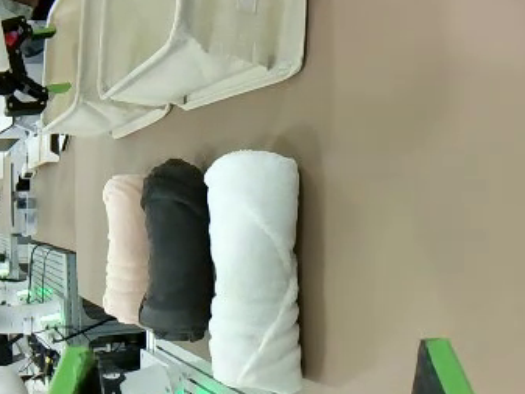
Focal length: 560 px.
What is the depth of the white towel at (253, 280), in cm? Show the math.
Real span ≈ 20.6 cm
Endpoints: (251, 151), (255, 388)
Span in pixels = √((255 - 251)² + (388 - 151)²) = 237 px
Distance from the camera = focal length · real span / span in pixels = 560 · 20.6 / 237 = 48.7 cm
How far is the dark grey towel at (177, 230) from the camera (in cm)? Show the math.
Real span ≈ 20.8 cm
Endpoints: (175, 340), (179, 161)
Span in pixels = √((179 - 175)² + (340 - 161)²) = 179 px
Distance from the camera = focal length · real span / span in pixels = 560 · 20.8 / 179 = 65.1 cm
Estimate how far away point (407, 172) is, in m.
0.407
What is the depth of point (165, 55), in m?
0.476
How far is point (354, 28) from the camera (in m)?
0.454
